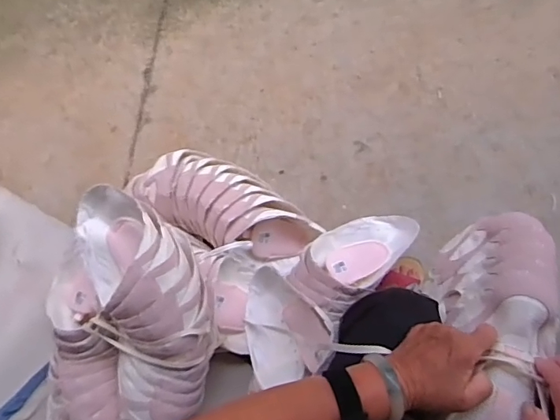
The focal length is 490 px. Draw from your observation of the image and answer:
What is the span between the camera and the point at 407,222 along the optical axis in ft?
2.92

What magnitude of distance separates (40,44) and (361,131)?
0.92 metres

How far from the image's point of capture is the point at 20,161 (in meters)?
1.21

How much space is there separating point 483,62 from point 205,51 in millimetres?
701

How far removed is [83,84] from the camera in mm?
1302

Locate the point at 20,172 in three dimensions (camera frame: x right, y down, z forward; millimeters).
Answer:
(-607, -84, 1212)

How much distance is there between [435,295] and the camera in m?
0.59

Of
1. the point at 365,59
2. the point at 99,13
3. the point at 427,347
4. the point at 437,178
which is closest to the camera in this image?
the point at 427,347

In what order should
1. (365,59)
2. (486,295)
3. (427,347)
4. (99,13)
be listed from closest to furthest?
(427,347) < (486,295) < (365,59) < (99,13)

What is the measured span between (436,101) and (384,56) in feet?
0.58

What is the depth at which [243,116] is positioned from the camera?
1191 millimetres

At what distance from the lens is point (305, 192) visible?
1.09 m

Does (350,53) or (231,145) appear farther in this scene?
(350,53)

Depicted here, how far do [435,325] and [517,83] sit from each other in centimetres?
92.5

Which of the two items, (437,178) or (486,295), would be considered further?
(437,178)

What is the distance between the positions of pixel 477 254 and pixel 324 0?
93.3cm

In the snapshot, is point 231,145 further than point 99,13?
No

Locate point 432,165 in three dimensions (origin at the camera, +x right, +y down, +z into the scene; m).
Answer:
(0.351, -0.103, 1.111)

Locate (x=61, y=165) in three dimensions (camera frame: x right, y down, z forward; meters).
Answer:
(-0.511, -0.103, 1.204)

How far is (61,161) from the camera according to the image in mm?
1206

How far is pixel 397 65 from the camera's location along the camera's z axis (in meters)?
1.23

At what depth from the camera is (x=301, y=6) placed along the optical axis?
129.0 centimetres

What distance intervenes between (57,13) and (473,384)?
146.1 centimetres
